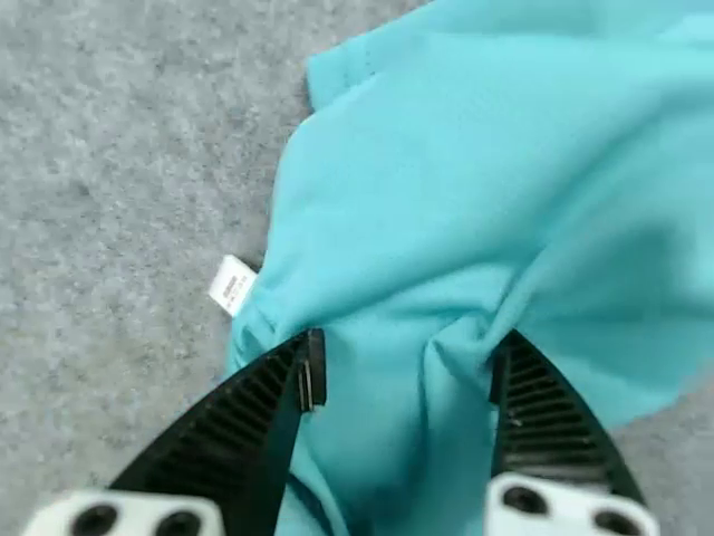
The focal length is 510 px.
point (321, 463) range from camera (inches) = 6
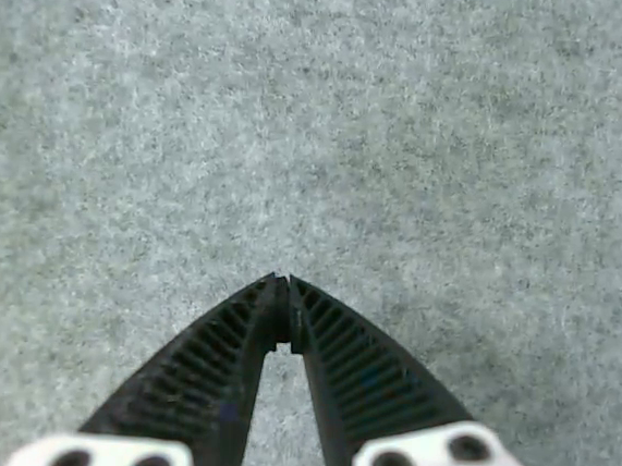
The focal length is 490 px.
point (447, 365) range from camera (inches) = 7
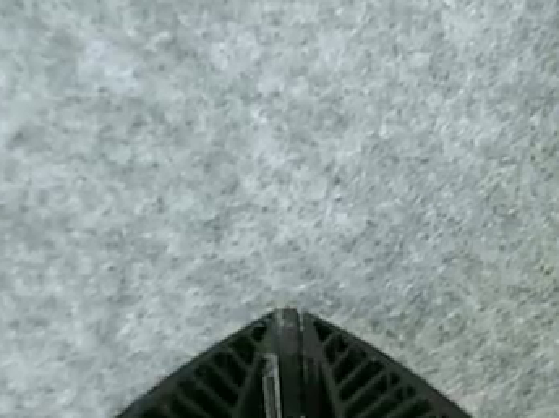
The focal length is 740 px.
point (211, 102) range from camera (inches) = 5
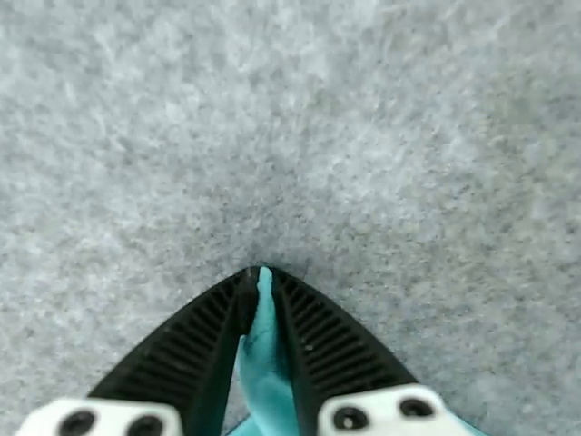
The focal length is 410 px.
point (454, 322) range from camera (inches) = 6
